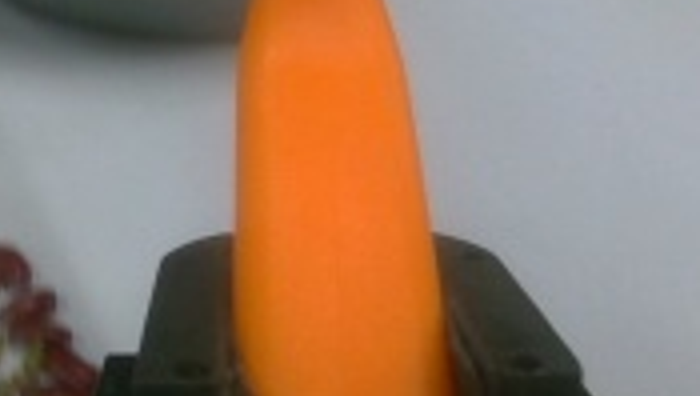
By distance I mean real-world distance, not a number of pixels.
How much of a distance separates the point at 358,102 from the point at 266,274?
20mm

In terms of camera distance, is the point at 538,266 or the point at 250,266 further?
the point at 538,266

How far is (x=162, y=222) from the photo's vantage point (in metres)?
0.24

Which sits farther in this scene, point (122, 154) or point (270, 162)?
point (122, 154)

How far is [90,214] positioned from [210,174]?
3.9cm

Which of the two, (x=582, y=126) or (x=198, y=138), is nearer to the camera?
(x=198, y=138)

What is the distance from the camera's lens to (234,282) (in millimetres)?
92

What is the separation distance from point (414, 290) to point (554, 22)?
0.29 m

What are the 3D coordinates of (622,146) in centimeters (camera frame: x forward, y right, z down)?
(30.2, 8.9, -1.7)

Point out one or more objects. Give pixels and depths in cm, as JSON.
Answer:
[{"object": "handle", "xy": [342, 178], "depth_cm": 8.8}]

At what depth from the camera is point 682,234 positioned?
275 millimetres

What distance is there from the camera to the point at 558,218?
0.893 ft

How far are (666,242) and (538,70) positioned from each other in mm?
86

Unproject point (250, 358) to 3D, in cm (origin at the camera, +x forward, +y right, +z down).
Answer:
(8.2, -1.0, 1.5)

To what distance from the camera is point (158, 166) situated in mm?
261

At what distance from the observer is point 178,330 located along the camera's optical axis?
8.2 cm

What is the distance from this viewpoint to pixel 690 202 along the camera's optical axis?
0.29 metres

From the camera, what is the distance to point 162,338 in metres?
0.08
